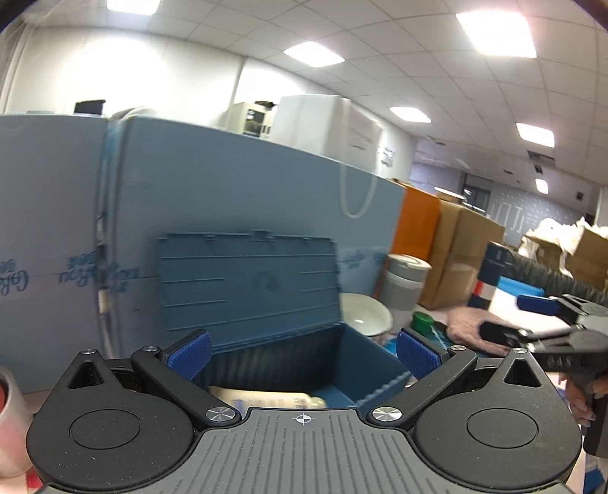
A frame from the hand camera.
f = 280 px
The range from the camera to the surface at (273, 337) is 0.3m.
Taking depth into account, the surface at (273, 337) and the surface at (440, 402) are 0.2m apart.
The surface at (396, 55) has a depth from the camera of 2.4m.
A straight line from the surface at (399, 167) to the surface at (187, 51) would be 4.6m long.
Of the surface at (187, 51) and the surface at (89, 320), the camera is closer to the surface at (89, 320).
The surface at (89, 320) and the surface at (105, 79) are 3.8m apart.
